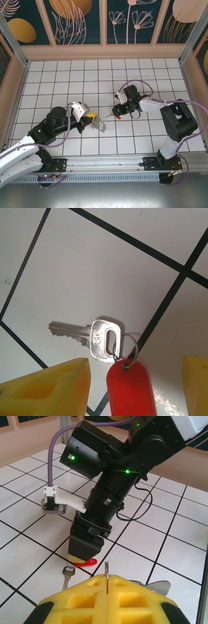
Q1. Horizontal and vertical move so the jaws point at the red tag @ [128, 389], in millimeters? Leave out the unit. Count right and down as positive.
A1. (-3, +23)

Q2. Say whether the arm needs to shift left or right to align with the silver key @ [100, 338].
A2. left

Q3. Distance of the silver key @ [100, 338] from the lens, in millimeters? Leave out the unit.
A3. 123

